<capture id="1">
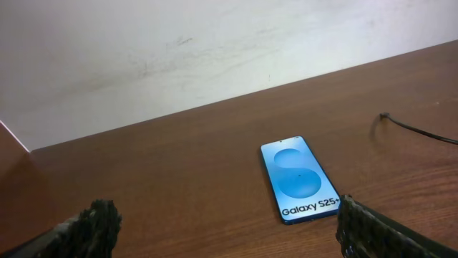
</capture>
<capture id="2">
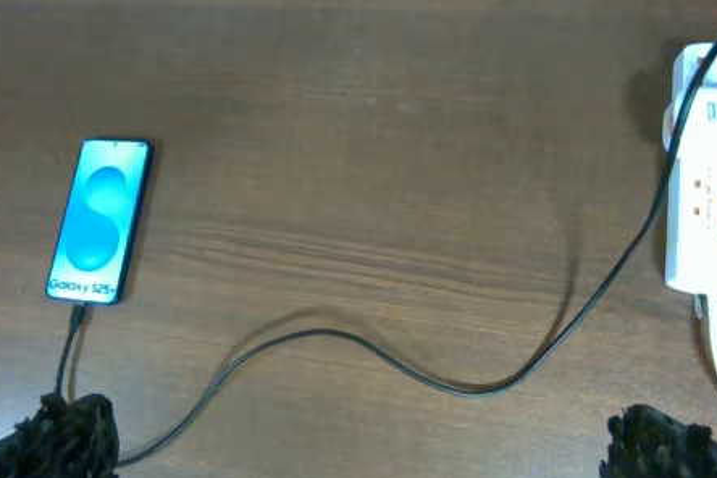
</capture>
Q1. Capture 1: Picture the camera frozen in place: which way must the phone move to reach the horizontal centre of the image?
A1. left

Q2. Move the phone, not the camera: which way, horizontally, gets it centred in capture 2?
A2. right

